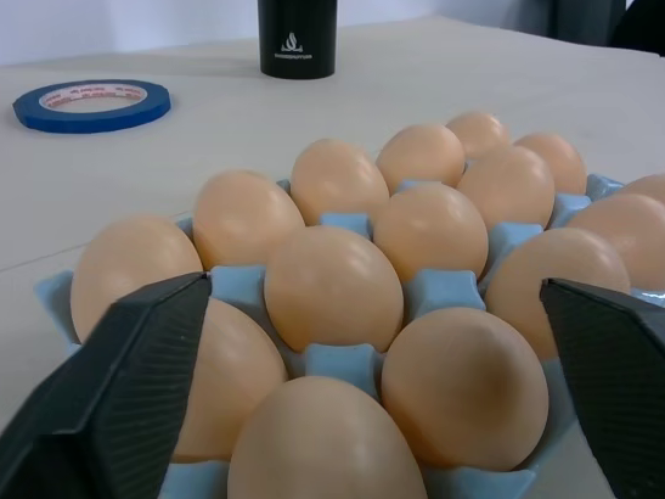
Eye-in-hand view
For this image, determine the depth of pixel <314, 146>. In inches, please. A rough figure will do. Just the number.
8
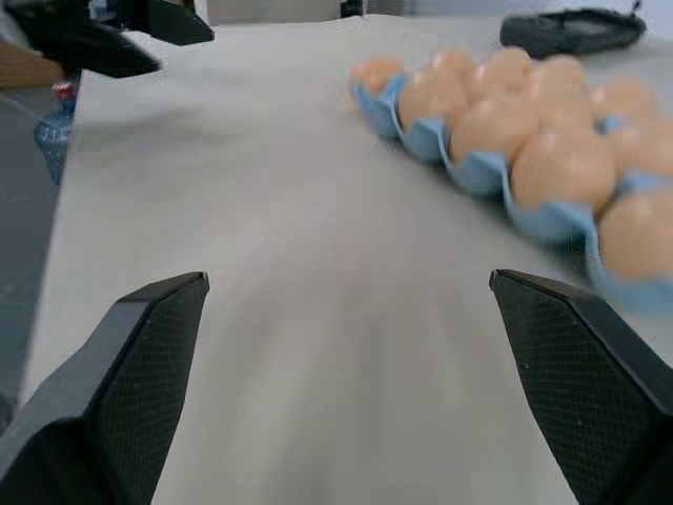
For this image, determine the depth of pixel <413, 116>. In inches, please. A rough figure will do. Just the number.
10
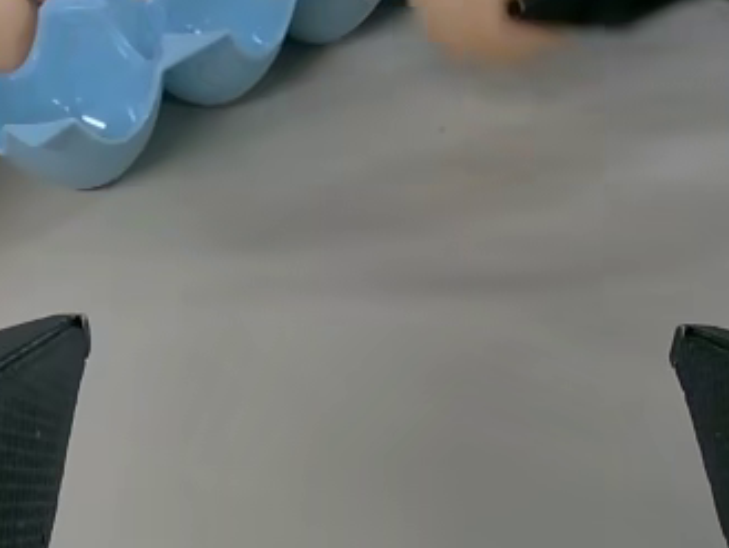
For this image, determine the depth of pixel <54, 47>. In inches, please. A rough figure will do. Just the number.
9
